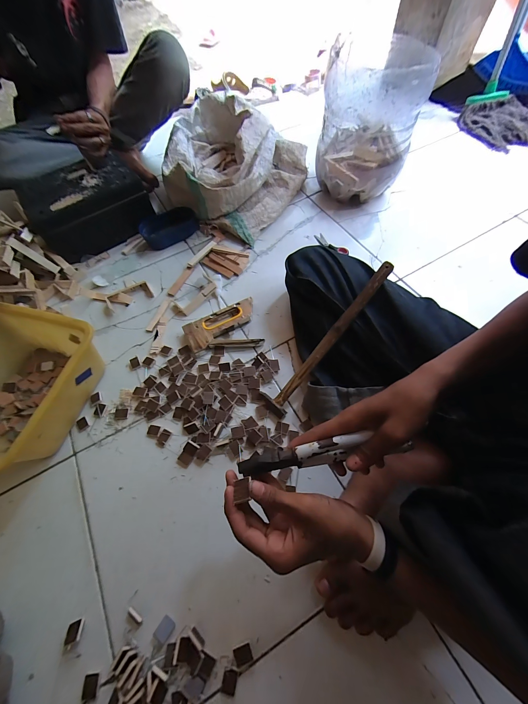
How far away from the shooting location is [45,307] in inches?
24.77

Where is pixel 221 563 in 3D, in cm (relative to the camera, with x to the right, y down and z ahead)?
(-6.4, 32.5, 39.8)

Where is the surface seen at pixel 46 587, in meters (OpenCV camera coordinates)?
(-0.325, 0.352, 0.388)

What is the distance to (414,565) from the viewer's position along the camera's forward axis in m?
0.248

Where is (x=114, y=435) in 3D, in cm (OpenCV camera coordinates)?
(-28.7, 16.0, 49.6)

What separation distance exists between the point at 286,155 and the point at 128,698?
1153 millimetres

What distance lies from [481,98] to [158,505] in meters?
1.529

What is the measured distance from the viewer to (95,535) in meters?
0.424

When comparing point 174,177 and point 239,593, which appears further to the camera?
point 174,177

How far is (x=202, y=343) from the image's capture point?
0.559 m

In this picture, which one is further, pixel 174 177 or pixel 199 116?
pixel 199 116

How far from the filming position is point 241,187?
65.8 centimetres

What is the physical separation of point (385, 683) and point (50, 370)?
29.79 inches

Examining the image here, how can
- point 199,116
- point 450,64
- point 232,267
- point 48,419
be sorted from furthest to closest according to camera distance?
point 450,64, point 199,116, point 232,267, point 48,419

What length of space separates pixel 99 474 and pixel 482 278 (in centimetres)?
90.7

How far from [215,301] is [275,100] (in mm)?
1162

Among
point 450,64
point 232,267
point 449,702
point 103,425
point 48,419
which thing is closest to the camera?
point 449,702

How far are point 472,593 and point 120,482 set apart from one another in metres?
0.490

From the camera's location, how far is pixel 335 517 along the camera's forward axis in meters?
0.262

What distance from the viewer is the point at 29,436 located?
1.347 ft

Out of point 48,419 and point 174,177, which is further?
point 174,177

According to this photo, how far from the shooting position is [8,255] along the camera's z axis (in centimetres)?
58.8

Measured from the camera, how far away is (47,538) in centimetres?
42.2
